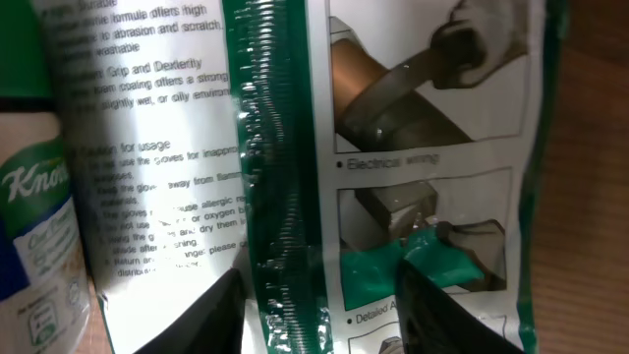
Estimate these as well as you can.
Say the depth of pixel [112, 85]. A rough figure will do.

About 0.08 m.

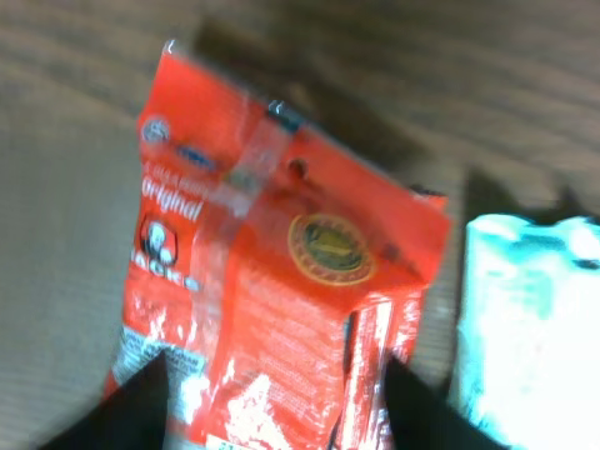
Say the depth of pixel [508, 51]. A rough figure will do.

About 0.16 m.

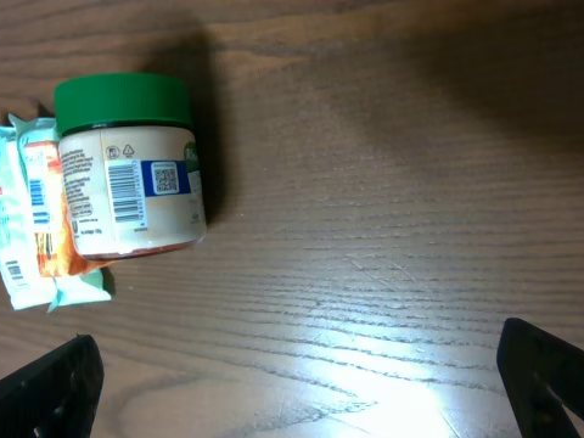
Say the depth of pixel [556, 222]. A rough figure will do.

About 0.17 m.

